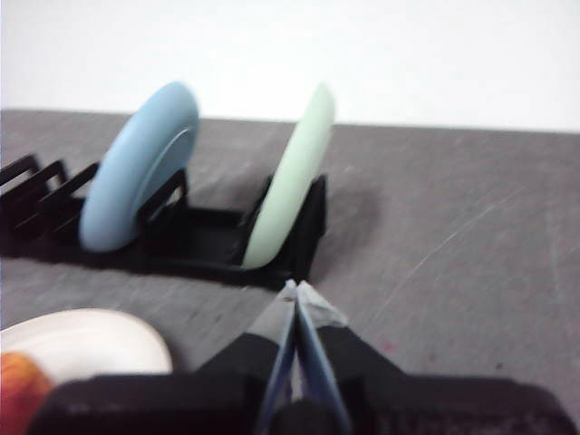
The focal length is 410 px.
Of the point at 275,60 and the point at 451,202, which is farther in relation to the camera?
the point at 275,60

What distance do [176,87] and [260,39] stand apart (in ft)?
1.399

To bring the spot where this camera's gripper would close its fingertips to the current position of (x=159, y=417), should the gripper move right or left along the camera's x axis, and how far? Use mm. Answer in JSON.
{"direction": "left", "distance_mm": 17}

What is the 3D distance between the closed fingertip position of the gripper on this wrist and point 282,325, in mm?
33

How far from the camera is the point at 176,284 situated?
435 millimetres

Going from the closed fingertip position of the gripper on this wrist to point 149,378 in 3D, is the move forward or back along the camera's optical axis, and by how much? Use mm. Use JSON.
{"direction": "back", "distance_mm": 77}

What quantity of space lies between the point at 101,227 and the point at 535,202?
0.521m

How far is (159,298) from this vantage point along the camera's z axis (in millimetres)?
419

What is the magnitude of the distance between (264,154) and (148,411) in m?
0.665

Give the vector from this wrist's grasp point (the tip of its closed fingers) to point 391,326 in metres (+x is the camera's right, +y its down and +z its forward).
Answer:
(0.087, 0.075, 0.242)

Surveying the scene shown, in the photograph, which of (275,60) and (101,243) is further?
(275,60)

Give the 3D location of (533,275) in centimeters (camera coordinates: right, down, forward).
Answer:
(24.4, 6.2, 42.5)

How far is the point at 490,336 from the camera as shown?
36.2 cm

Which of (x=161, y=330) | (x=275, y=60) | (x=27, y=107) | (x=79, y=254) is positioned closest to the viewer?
(x=161, y=330)

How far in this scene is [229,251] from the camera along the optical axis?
0.464m

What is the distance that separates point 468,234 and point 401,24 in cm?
41.1

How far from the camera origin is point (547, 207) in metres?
0.532

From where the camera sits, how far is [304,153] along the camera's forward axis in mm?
328

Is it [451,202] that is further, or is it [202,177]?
[202,177]

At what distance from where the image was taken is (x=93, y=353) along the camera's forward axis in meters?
0.351

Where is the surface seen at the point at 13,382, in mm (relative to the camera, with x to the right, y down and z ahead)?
(-179, 105, 257)

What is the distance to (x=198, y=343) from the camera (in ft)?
1.210

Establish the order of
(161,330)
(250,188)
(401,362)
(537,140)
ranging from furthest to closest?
(537,140)
(250,188)
(161,330)
(401,362)

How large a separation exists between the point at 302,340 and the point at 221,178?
1.807 feet

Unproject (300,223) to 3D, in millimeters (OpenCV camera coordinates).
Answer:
(3, 7, 379)

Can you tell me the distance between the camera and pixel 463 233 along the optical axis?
49.0 centimetres

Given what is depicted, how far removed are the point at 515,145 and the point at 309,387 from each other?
2.336 ft
